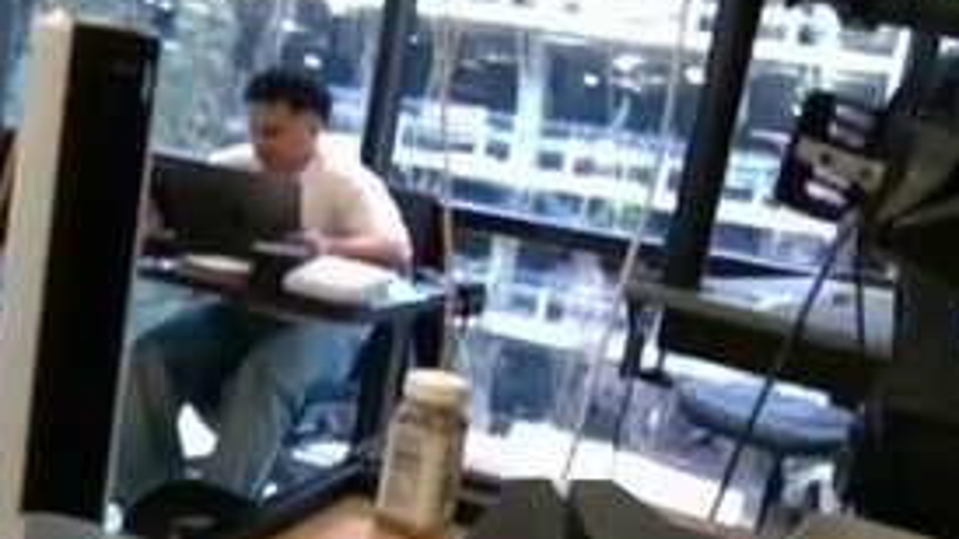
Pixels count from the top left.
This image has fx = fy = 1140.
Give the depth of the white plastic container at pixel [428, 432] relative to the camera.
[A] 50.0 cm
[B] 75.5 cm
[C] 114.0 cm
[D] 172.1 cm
B
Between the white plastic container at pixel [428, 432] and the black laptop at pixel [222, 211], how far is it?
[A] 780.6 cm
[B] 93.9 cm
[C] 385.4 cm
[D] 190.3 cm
D
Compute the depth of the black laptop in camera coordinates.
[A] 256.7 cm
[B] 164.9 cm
A
